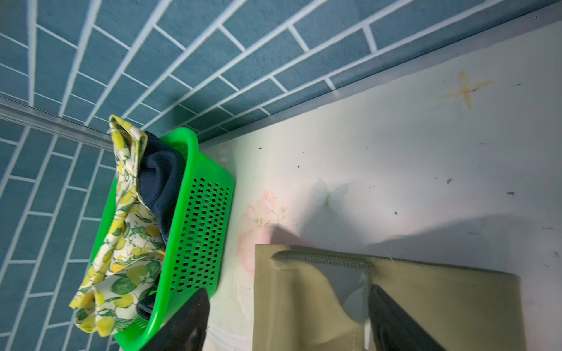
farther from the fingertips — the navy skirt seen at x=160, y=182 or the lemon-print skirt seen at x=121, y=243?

The lemon-print skirt

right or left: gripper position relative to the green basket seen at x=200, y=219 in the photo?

Right

